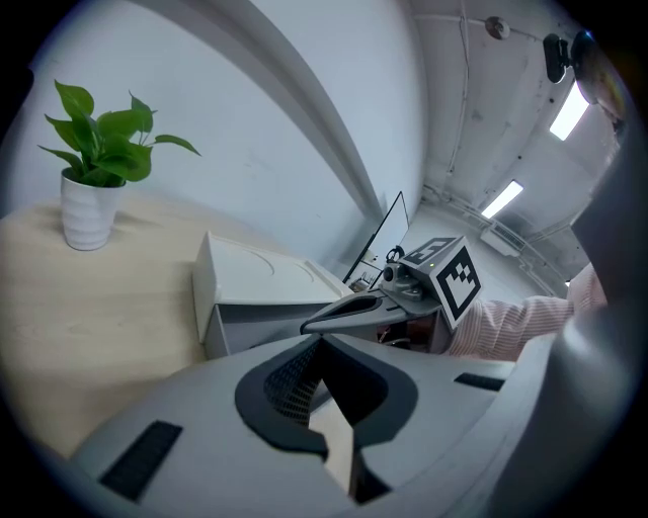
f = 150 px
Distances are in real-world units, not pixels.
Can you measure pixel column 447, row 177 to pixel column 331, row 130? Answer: 3.007 metres.
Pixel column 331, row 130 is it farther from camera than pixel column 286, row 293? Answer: Yes.
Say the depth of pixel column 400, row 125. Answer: 1.083 metres.
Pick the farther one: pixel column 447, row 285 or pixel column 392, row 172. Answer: Pixel column 392, row 172.
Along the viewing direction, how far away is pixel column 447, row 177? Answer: 2.347 metres.
